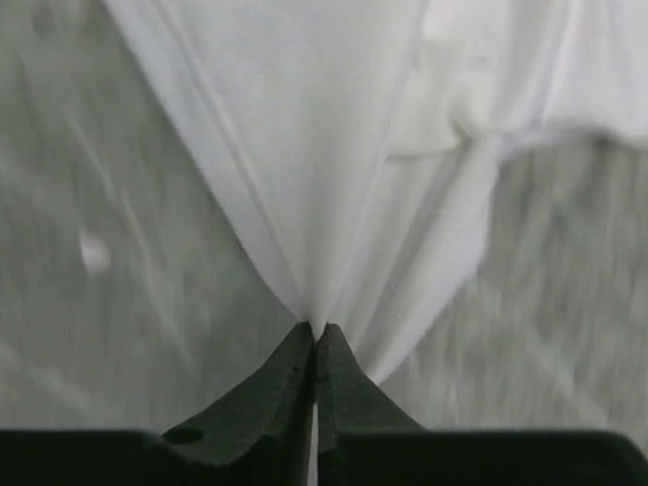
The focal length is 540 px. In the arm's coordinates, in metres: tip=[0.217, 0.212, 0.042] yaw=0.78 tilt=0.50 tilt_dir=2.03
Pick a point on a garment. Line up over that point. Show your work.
Garment: at (349, 87)
Going straight down, the gripper lands at: (302, 283)
Gap right in the picture ≈ 0.015 m
Gap up in the picture ≈ 0.062 m
Picture right, in the arm's axes = (cos(yaw), sin(yaw)) = (cos(0.78), sin(0.78)) = (0.711, 0.703)
Picture up, in the arm's axes = (-sin(yaw), cos(yaw)) = (-0.703, 0.711)
Move = gap right · picture right + gap up · picture up = 0.015 · (0.711, 0.703) + 0.062 · (-0.703, 0.711) = (-0.033, 0.055) m
New position = tip + move = (0.217, 0.212) + (-0.033, 0.055) = (0.184, 0.267) m
Length of the move = √((-0.033)² + 0.055²) = 0.064 m
Lined up before moving (within 0.02 m)? 0.064 ≥ 0.02, so no
